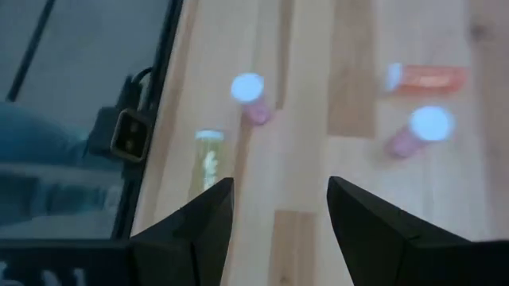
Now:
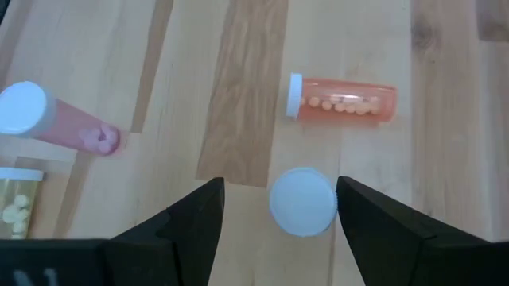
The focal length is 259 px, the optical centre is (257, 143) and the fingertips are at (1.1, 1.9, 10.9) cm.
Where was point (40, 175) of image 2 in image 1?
[223, 138]
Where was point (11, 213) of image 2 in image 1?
[208, 161]
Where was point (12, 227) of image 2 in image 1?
[208, 171]
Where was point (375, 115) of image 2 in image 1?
[447, 88]
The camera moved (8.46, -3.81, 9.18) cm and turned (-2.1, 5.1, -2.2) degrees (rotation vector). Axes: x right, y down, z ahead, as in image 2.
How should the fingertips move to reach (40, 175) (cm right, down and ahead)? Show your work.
Match in image 1: (223, 138)
Lens distortion: small
Corrected for the turn = (223, 138) rotated by (2.1, -5.1, 2.2) degrees = (200, 127)
Disparity in x = 200 - 40 = 160 px
Pixels from centre = 200 - 257 = -57 px
Depth = (focal length * move right - pixels from centre * move ahead) / disparity = (259 * 8.46 - (-57) * 9.18) / 160 = (2191.14 - (-523.26)) / 160 = 2714.4 / 160 = 17.0 cm
Right of the camera: about -14.5 cm
Down from the camera: about 2.2 cm
Offset = (right, down, depth) - fingertips = (-14.5, 2.2, 17.0) - (1.1, 1.9, 10.9) = (-15.6, 0.3, 6.1) cm
If I closed now, would that point be between the fingertips? no
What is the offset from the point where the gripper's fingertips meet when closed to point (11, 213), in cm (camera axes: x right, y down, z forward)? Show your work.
Match in image 1: (208, 161)
Lens distortion: small
Corrected for the turn = (208, 161) rotated by (2.1, -5.1, 2.2) degrees = (183, 149)
Disparity in x = 183 - 11 = 172 px
Pixels from centre = 183 - 257 = -74 px
Depth = (focal length * move right - pixels from centre * move ahead) / disparity = (259 * 8.46 - (-74) * 9.18) / 172 = (2191.14 - (-679.32)) / 172 = 2870.46 / 172 = 16.7 cm
Right of the camera: about -16.1 cm
Down from the camera: about 4.6 cm
Offset = (right, down, depth) - fingertips = (-16.1, 4.6, 16.7) - (1.1, 1.9, 10.9) = (-17.2, 2.7, 5.8) cm
If I closed now, would that point be between the fingertips? no
